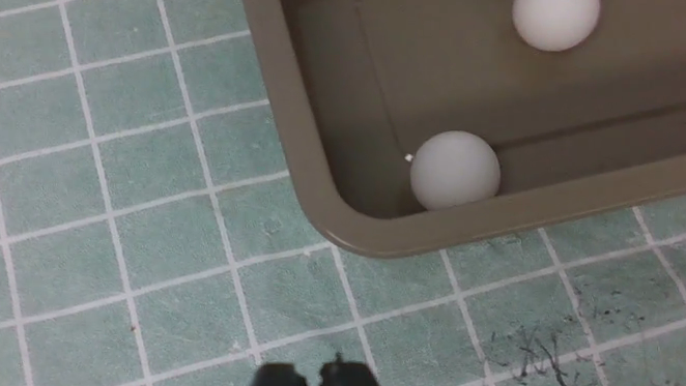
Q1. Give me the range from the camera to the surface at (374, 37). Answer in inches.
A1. 18.4

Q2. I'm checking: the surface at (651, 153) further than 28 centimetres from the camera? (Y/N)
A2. Y

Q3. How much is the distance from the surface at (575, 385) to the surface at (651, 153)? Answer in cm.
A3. 12.1

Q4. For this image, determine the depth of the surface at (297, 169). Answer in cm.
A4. 34.3

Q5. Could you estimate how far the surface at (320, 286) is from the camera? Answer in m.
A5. 0.418

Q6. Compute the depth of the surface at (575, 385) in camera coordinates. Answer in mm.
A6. 412

